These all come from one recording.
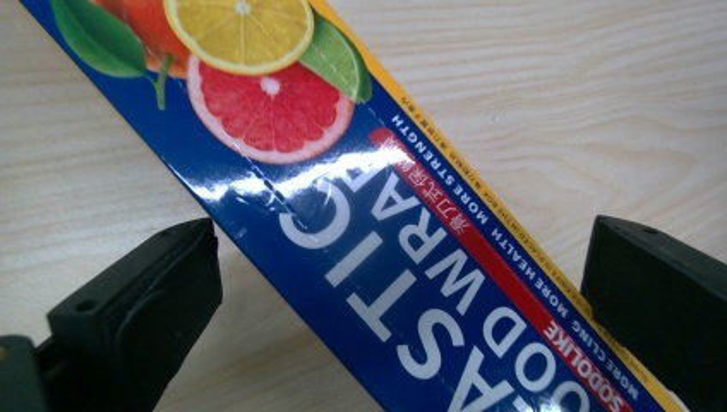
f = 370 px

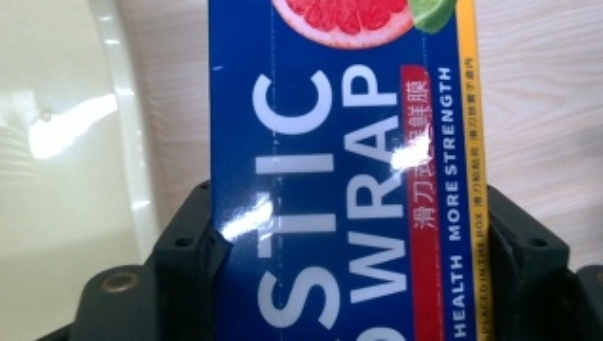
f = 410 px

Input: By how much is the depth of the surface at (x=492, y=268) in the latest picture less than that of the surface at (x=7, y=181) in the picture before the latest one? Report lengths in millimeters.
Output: 26
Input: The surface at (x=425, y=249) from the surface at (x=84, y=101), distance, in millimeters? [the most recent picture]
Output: 289
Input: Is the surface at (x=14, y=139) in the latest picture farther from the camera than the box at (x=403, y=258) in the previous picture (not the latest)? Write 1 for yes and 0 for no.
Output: 1
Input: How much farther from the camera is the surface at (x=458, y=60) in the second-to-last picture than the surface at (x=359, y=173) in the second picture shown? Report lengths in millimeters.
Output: 76
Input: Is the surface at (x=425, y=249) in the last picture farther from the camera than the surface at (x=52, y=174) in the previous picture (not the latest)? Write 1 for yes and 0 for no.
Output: 0
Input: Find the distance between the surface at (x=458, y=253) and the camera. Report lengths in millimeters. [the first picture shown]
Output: 78
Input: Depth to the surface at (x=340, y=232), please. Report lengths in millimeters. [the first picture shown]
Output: 73
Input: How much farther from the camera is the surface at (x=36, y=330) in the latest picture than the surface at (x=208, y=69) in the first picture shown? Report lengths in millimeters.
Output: 219
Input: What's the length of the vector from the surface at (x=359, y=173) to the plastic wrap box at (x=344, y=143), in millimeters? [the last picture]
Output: 7
